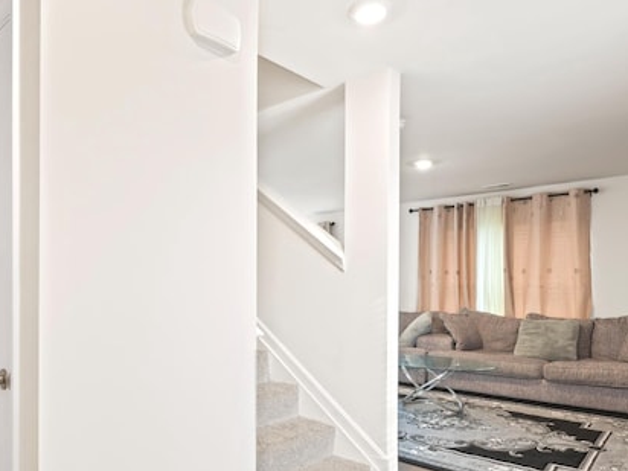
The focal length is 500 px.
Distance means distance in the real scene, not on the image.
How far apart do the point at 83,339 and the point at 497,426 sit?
3.84m

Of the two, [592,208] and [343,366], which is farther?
[592,208]

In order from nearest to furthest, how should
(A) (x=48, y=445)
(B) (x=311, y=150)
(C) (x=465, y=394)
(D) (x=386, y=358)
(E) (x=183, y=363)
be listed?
(A) (x=48, y=445)
(E) (x=183, y=363)
(D) (x=386, y=358)
(B) (x=311, y=150)
(C) (x=465, y=394)

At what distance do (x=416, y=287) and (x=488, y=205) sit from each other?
1487 millimetres

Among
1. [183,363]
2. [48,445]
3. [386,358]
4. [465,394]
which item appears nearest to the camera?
[48,445]

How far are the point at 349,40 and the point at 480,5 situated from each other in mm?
567

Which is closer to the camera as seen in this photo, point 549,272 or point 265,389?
point 265,389

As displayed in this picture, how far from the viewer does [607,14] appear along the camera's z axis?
2.39 m

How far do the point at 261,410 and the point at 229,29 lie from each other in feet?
6.42

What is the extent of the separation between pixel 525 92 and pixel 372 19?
4.72 ft

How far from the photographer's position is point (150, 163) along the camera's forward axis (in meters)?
1.52

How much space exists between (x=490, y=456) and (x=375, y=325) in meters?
1.50

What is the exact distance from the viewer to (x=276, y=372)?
308cm

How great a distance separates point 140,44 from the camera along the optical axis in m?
1.51

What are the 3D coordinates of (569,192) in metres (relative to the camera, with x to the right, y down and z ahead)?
(2.90, -0.48, 6.25)

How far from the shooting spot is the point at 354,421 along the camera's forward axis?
276cm

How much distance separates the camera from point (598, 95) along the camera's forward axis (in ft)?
11.2

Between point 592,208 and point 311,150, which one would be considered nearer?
point 311,150

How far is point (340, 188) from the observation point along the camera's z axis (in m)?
6.07

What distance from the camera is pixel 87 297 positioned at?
132 centimetres

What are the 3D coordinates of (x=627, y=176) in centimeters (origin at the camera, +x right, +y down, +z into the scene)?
(340, -64, 606)

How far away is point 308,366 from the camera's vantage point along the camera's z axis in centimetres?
299

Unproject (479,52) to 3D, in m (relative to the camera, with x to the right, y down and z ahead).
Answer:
(0.81, -0.91, 2.69)
